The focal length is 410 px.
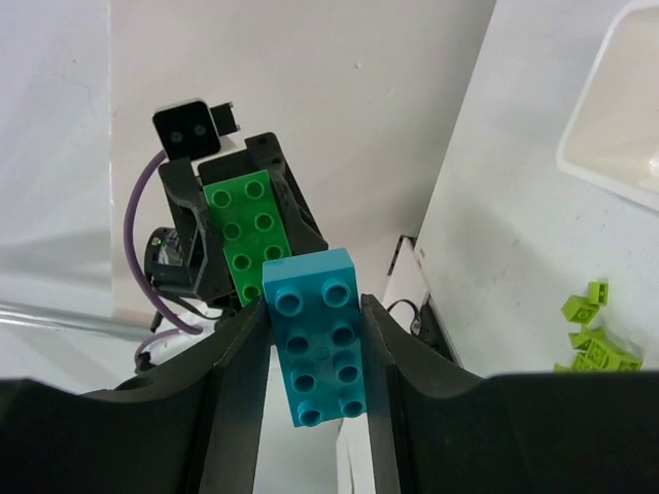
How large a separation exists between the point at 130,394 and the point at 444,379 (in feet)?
0.17

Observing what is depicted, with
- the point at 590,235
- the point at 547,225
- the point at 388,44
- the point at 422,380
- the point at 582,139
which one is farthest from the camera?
the point at 388,44

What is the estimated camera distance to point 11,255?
831 millimetres

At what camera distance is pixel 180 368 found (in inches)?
3.20

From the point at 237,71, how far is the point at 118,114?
20.8 centimetres

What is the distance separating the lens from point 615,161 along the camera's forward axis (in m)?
0.26

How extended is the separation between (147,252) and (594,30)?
0.42 meters

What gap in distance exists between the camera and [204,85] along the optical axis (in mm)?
652

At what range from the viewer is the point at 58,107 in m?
0.71

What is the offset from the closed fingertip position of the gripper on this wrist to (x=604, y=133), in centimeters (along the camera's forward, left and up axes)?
(10.5, -17.8, 9.3)

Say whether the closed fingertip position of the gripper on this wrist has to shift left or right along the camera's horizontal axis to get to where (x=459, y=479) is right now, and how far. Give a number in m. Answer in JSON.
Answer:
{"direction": "right", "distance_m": 0.019}

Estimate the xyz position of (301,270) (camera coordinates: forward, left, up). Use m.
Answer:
(0.140, 0.010, -0.007)

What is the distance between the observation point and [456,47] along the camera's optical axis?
0.65m

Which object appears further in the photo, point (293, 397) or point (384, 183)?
point (384, 183)

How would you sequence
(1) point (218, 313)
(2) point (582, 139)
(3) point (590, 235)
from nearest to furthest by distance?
(2) point (582, 139) → (3) point (590, 235) → (1) point (218, 313)

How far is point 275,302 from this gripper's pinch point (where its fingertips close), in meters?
0.02

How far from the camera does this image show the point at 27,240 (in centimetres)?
81.7

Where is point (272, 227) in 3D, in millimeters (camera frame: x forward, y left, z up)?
(202, 29, 11)

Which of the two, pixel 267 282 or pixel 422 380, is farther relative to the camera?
pixel 267 282

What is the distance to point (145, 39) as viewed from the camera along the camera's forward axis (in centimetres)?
61.5

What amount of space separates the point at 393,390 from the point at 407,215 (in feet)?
2.39

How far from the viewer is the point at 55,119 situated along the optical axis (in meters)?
0.72

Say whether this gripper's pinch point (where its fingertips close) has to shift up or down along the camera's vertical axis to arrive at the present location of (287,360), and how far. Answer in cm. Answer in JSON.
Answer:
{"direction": "down", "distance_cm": 2.0}

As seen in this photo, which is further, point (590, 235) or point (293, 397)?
point (590, 235)

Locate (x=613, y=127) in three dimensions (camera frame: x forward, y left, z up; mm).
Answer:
(253, -177, 77)

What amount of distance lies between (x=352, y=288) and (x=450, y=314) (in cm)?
42.3

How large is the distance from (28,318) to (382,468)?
988 mm
